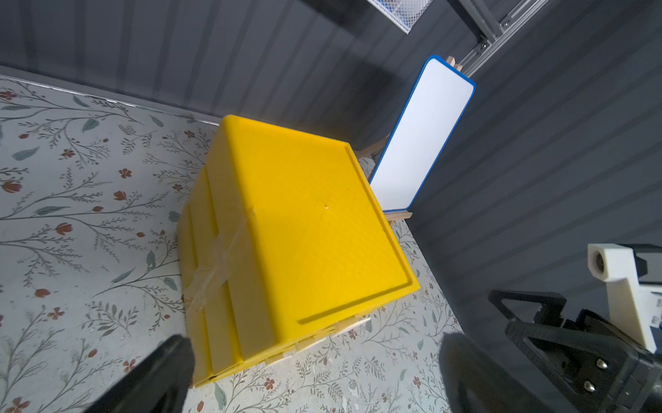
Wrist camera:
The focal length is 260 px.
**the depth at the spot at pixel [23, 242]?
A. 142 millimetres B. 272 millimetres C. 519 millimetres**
B.

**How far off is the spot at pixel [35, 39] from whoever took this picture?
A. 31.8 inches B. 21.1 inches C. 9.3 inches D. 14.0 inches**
D.

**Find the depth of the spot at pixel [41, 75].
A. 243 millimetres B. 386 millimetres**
B.

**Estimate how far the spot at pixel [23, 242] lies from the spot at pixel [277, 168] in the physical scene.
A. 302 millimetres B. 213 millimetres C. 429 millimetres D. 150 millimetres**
A.

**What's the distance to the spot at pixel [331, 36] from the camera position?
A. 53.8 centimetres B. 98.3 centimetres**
A.

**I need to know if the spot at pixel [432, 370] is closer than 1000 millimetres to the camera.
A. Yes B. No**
A.

